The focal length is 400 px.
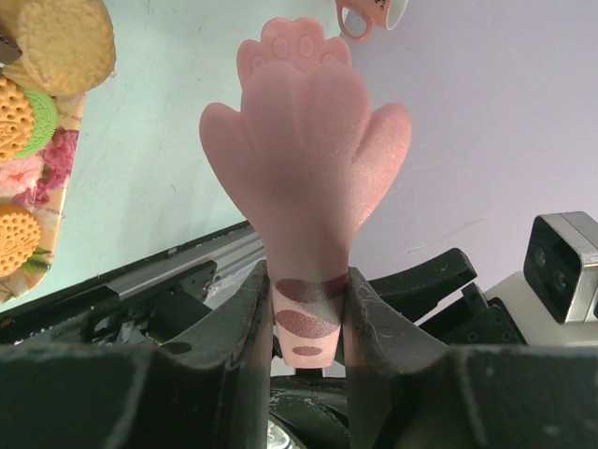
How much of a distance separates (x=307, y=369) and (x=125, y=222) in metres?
0.268

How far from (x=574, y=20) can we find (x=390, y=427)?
643 millimetres

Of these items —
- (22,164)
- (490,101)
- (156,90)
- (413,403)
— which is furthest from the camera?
(490,101)

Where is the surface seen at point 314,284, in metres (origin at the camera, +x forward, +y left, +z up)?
(0.126, -0.005, -0.019)

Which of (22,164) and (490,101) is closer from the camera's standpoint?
(22,164)

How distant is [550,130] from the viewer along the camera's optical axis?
0.544m

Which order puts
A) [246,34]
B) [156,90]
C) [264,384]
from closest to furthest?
[264,384] → [156,90] → [246,34]

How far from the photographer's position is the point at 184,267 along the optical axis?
502mm

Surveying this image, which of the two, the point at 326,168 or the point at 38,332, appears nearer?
the point at 326,168

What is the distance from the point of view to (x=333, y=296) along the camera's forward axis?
0.129m

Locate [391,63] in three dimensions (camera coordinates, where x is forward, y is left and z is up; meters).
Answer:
(0.614, -0.144, 0.249)

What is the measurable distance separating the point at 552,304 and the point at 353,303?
13.7 centimetres

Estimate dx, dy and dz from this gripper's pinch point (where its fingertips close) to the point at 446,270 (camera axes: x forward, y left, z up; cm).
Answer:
(7.0, -7.7, -0.8)

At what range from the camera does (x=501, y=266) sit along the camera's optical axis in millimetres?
607

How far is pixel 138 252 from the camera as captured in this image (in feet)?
1.343

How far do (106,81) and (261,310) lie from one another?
0.253 metres

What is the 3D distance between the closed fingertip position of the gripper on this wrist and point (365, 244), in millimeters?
556

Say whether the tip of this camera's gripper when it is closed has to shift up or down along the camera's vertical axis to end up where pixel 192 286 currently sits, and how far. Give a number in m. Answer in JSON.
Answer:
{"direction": "down", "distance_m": 0.061}

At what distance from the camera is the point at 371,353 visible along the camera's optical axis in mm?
75

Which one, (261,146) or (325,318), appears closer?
(261,146)

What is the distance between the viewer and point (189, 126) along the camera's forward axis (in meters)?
0.387

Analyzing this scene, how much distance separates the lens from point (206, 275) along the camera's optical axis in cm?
54.3

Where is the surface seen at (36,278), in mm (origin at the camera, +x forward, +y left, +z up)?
(291, 185, -38)

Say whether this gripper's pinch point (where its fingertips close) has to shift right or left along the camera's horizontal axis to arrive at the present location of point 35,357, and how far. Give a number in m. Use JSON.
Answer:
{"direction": "left", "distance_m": 0.027}

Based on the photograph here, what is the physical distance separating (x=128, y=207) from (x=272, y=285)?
0.927ft

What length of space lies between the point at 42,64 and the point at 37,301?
8.72 inches

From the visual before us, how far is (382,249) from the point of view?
682 mm
